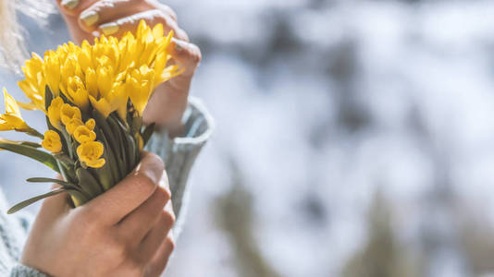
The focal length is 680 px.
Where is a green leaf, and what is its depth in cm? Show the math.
Location: (120, 145)
Edges: (113, 114), (125, 175)
Apparent size = √((125 - 113)² + (175 - 114)²) = 62 px
Real size ≈ 4.5 cm
Distance = focal length × real size / apparent size = 680 × 4.5 / 62 = 49.4 cm
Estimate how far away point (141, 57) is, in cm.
45.7
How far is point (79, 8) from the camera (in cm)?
55.0
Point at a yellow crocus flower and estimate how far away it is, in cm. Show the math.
Location: (141, 87)
Edges: (139, 114), (144, 65)
Apparent size = √((144 - 139)² + (114 - 65)²) = 49 px
Real size ≈ 3.2 cm
Distance = focal length × real size / apparent size = 680 × 3.2 / 49 = 44.4 cm
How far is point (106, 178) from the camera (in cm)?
48.1
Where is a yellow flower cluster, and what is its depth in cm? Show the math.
Location: (92, 85)
Edges: (0, 129), (172, 35)
Apparent size = √((172 - 0)² + (129 - 35)²) = 196 px
Real size ≈ 12.8 cm
Distance = focal length × real size / apparent size = 680 × 12.8 / 196 = 44.4 cm
